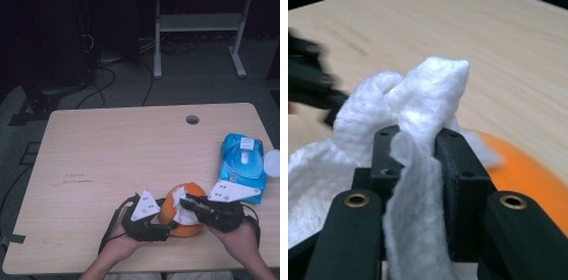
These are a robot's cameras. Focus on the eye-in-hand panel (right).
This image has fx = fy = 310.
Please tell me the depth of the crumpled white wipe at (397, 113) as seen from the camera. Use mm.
Close to 109 millimetres.
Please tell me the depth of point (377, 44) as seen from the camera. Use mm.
Close to 414 millimetres.
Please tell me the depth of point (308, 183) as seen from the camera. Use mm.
Close to 95 millimetres.
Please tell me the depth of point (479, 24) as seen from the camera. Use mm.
Close to 471 millimetres.
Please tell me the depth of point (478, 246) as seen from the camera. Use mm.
Close to 78 millimetres.
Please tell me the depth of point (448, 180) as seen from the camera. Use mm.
Close to 82 millimetres.
